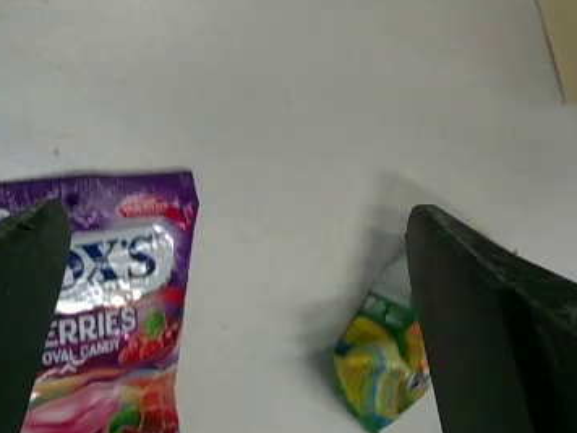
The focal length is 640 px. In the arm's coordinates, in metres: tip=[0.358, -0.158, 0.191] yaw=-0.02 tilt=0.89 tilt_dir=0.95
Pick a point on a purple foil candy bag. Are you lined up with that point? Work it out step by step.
Purple foil candy bag: pixel (101, 422)
Going straight down, the gripper lands at: (29, 124)
Gap right in the image ≈ 0.020 m
Gap up in the image ≈ -0.148 m
Image right, in the arm's axes = (cos(yaw), sin(yaw)) = (cos(-0.02), sin(-0.02)) = (1.000, -0.020)
Image up, in the arm's axes = (-sin(yaw), cos(yaw)) = (0.020, 1.000)
Move = gap right × image right + gap up × image up = 0.020 × (1.000, -0.020) + (-0.148) × (0.020, 1.000) = (0.017, -0.148) m
New position = tip + move = (0.358, -0.158) + (0.017, -0.148) = (0.375, -0.306) m
Length of the move = √(0.017² + (-0.148)²) = 0.149 m
Lined up (within 0.02 m)? 0.149 ≥ 0.02, so no
